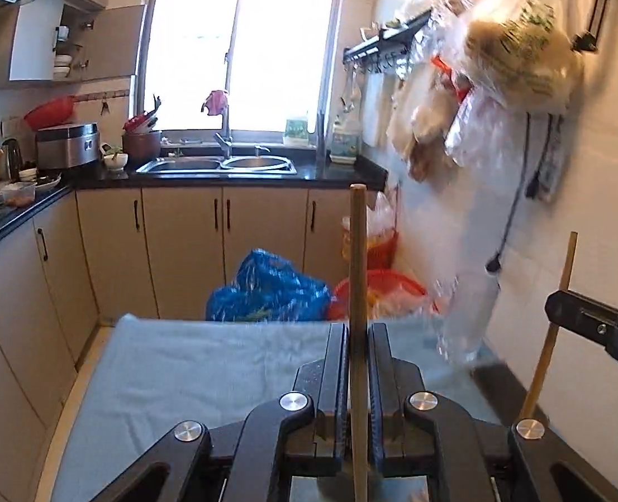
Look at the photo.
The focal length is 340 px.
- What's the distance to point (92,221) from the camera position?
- Approximately 135.5cm
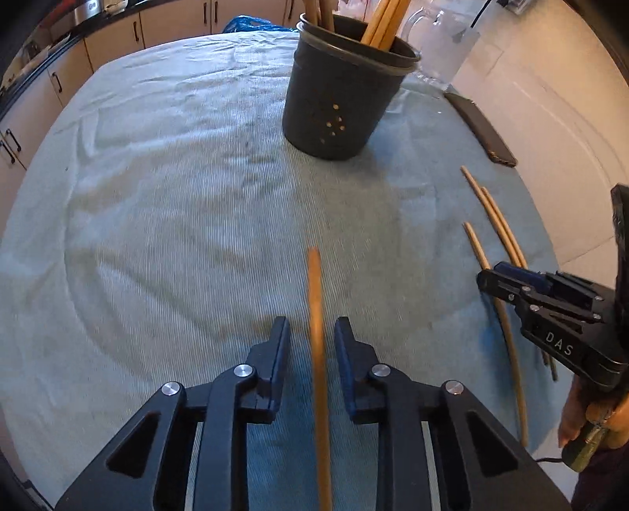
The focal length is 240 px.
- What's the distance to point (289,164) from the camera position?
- Approximately 16.9cm
